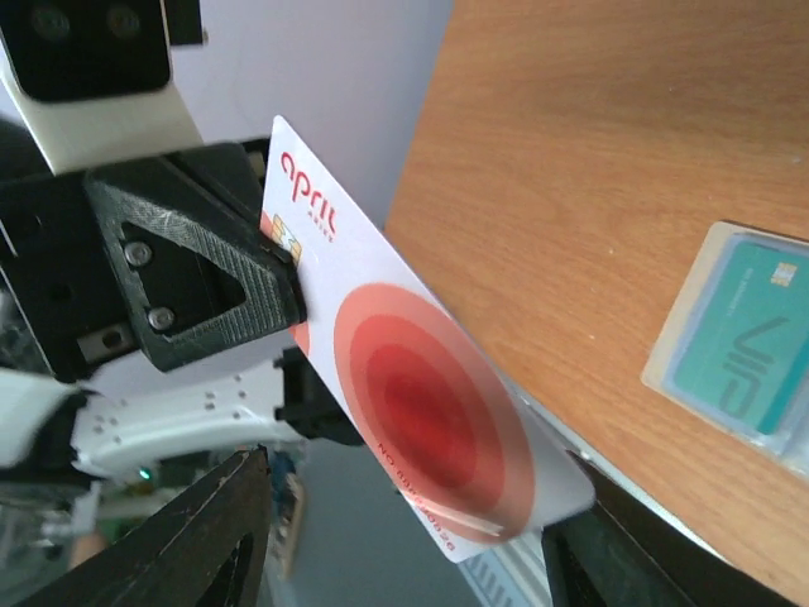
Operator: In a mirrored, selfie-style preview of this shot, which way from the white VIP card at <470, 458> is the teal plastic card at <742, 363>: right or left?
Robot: left
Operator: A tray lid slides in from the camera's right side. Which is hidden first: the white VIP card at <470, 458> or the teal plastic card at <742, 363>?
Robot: the teal plastic card
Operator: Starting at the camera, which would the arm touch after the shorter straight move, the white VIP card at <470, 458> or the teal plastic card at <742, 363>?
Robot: the white VIP card
